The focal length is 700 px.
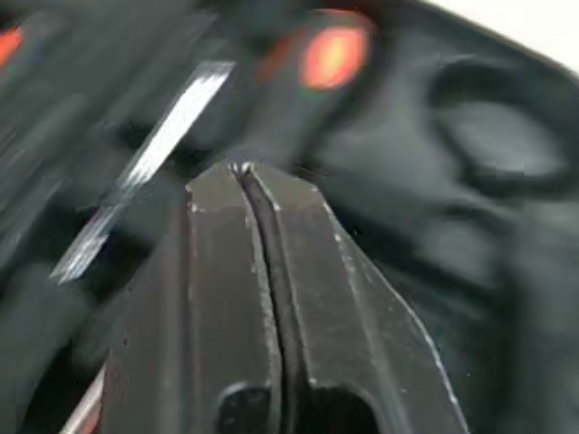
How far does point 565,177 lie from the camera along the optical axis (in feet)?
0.687

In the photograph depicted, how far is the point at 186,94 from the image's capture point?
18.4cm

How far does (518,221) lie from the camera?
19.4cm

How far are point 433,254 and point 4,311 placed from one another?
0.335ft

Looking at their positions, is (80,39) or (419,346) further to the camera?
(80,39)

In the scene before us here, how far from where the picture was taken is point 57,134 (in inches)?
6.30

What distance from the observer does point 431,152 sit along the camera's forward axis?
0.652ft

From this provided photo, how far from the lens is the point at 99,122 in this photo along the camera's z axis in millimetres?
167

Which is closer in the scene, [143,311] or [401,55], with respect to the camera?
[143,311]

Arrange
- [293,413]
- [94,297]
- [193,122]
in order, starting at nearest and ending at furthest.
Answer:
[293,413]
[94,297]
[193,122]

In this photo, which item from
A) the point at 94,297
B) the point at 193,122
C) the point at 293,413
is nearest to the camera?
the point at 293,413

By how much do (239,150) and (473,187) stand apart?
6.5cm

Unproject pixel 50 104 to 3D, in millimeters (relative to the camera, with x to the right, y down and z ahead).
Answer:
(-58, -27, 164)

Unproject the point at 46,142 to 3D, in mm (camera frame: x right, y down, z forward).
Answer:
(-57, -17, 157)

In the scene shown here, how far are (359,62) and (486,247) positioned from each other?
67 millimetres

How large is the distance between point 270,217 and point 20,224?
0.088 meters

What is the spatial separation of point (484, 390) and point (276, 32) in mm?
120

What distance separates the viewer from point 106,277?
14.8 cm

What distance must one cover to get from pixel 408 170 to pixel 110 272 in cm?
8.5

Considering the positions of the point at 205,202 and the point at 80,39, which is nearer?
the point at 205,202

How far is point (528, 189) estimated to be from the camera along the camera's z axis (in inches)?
7.97

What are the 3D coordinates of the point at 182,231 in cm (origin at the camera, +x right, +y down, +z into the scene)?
(-1.1, 0.2, 7.3)

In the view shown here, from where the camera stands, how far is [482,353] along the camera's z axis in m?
0.170
